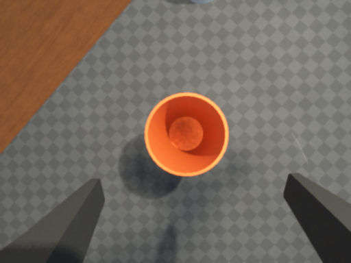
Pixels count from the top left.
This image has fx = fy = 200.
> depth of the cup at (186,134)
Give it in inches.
12.1 in
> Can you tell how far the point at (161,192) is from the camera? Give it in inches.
12.3 in
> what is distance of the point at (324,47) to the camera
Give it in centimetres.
30.1 cm
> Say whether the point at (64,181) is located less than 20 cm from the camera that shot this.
nope
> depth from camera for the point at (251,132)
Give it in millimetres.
306 mm
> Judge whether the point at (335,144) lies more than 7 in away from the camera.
yep
